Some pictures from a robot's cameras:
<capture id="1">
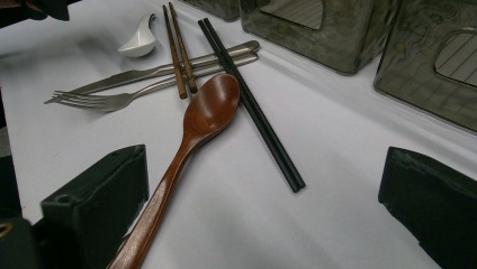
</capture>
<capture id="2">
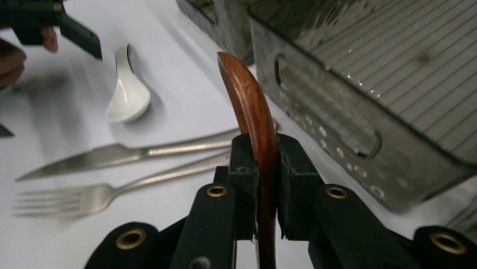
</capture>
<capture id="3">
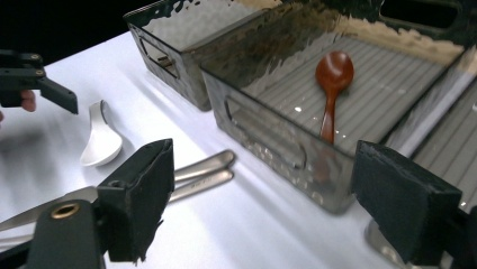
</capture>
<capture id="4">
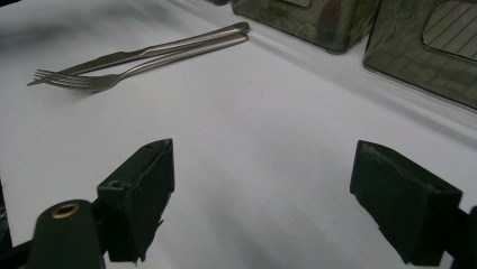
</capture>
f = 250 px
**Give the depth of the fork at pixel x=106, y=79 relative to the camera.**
23.1 centimetres.

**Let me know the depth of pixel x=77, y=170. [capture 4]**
16.7 centimetres.

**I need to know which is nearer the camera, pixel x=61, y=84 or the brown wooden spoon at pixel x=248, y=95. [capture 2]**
The brown wooden spoon at pixel x=248, y=95.

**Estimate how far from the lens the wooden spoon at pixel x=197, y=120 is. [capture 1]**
19.0 centimetres.

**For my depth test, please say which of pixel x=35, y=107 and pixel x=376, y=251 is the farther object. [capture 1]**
Pixel x=35, y=107.

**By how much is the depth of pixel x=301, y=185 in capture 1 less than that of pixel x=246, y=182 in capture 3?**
6.3 centimetres.

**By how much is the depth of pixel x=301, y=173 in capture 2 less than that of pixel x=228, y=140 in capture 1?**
11.6 centimetres.

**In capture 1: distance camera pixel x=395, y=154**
7.7 centimetres.

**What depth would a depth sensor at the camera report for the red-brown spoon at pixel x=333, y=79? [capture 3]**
26.9 centimetres.

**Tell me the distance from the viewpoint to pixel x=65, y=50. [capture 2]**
31.0 centimetres.

